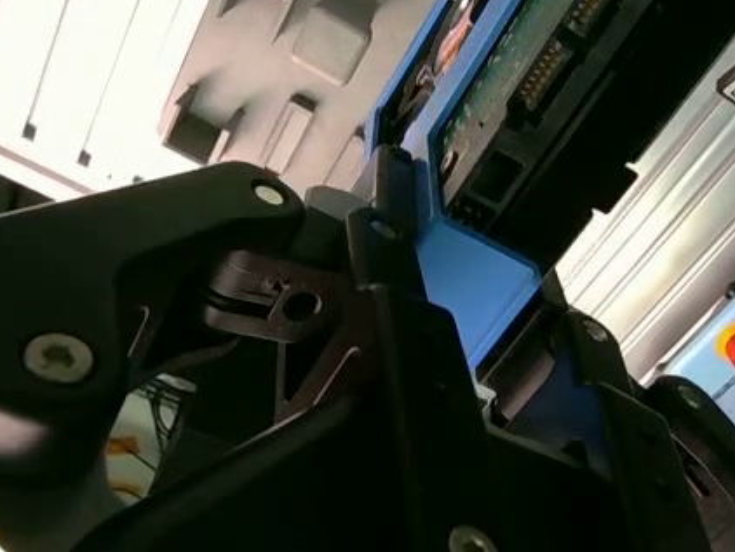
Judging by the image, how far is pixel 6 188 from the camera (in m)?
1.40

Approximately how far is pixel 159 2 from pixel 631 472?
1.439 feet

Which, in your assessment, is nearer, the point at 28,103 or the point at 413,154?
the point at 413,154

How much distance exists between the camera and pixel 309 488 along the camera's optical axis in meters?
0.07

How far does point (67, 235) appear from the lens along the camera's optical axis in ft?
0.28

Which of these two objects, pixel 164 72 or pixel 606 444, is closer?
pixel 606 444

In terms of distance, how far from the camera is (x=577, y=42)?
0.12m

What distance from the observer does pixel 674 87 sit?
0.385 ft

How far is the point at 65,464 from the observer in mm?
69

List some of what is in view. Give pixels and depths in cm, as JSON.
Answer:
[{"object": "disk", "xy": [544, 39], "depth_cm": 12.3}]

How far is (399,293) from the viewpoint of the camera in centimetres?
9.9

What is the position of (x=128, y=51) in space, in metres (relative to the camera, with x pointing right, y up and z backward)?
(-0.157, 0.148, -0.459)

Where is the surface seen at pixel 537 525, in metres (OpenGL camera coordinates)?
(0.020, -0.030, -0.081)

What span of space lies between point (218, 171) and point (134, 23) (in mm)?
391

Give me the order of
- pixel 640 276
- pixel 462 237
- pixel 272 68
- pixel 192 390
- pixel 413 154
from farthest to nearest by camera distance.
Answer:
pixel 192 390, pixel 640 276, pixel 272 68, pixel 413 154, pixel 462 237

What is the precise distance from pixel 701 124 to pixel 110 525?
1.602 ft

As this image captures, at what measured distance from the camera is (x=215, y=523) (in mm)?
66

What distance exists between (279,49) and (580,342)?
1.213 feet
